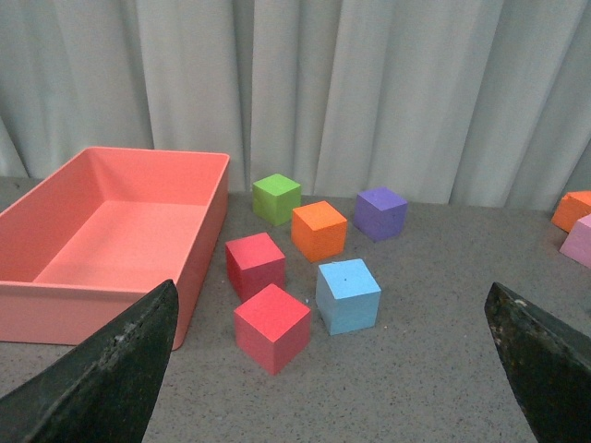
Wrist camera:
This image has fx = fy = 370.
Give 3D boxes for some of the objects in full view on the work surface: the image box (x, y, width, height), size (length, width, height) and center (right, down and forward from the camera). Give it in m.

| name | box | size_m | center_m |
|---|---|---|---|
| pink cube | [235, 284, 76, 91] | [0.062, 0.059, 0.059] | [-0.025, 0.121, 0.399] |
| light blue cube | [316, 258, 65, 77] | [0.061, 0.056, 0.064] | [0.059, 0.095, 0.444] |

